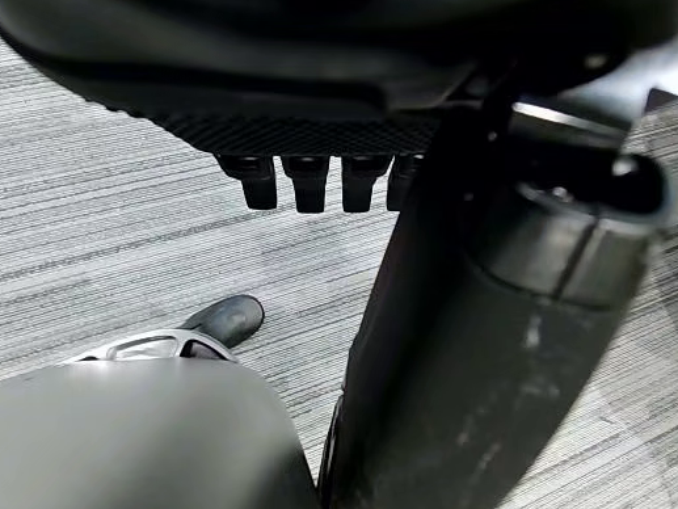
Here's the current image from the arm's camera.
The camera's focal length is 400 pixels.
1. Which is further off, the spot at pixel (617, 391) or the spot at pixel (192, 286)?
The spot at pixel (617, 391).
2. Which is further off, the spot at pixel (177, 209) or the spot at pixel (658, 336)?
The spot at pixel (658, 336).
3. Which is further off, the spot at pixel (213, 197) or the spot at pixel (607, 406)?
The spot at pixel (607, 406).
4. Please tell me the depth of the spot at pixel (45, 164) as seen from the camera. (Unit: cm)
54.4 cm.
